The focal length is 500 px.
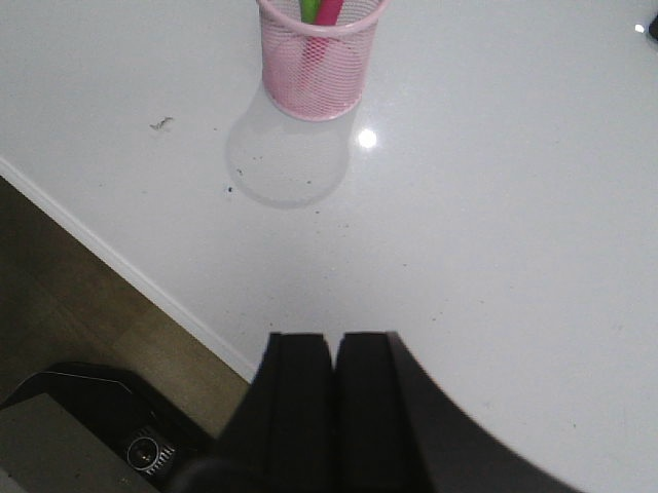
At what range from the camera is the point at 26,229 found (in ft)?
3.64

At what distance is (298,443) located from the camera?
8.1cm

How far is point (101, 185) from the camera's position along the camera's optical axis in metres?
0.36

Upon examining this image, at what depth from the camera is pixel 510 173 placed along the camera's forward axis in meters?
0.39

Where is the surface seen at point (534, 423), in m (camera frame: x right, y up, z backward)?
(0.133, -0.121, -0.326)

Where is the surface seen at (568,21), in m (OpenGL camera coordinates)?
(0.215, 0.190, -0.454)

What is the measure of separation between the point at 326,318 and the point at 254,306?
0.160 ft

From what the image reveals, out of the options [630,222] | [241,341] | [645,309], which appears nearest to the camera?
[241,341]

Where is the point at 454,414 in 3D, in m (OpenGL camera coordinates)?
(0.022, -0.030, -0.085)

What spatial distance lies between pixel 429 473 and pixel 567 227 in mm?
351

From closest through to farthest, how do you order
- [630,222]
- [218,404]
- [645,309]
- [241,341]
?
[241,341] < [645,309] < [630,222] < [218,404]

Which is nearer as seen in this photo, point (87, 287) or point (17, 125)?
point (17, 125)

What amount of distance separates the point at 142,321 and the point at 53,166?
757 millimetres

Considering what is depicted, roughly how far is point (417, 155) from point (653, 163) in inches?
7.46

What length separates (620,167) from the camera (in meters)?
0.40

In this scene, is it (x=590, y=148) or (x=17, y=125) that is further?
(x=590, y=148)

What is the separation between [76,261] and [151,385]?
0.32 m

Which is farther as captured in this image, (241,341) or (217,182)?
(217,182)

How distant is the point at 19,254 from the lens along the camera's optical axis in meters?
1.09

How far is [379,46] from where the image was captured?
0.43 metres

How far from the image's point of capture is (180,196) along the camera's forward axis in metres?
0.36

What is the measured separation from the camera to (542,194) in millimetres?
387

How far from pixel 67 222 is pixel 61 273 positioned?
0.83 meters
